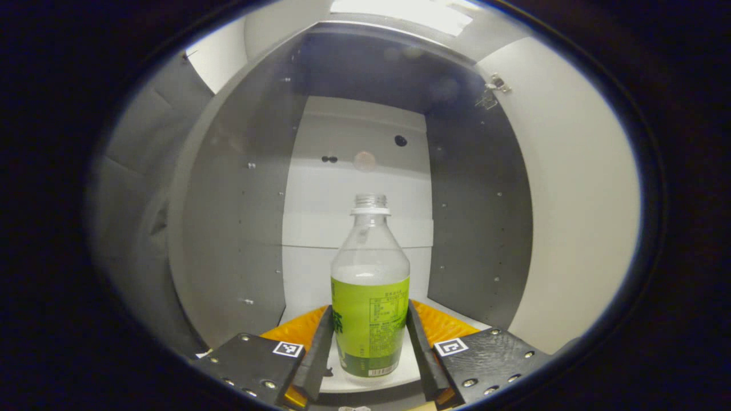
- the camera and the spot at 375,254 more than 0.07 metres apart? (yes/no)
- Yes.
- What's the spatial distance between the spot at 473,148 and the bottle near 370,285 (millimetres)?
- Approximately 363 millimetres.
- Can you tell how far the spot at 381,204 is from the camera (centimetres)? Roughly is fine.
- Approximately 14 centimetres.
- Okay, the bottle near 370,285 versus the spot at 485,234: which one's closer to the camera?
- The bottle near 370,285.
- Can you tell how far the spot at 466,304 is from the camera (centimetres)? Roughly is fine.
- Approximately 28 centimetres.
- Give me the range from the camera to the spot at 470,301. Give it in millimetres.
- Approximately 272 millimetres.
